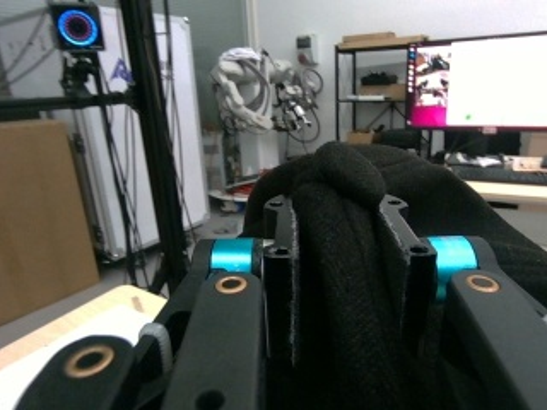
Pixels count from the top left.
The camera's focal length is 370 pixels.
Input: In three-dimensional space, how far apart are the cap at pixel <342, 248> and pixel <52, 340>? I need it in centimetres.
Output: 68.8 centimeters.
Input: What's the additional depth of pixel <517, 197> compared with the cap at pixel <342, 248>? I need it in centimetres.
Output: 107.3 centimeters.
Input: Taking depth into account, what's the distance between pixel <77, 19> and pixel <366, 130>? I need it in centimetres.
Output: 241.2 centimeters.
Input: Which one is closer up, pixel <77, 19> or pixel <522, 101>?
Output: Pixel <77, 19>.
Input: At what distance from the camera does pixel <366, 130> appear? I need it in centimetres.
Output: 308.4 centimeters.
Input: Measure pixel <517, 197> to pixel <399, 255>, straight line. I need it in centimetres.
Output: 133.3 centimeters.
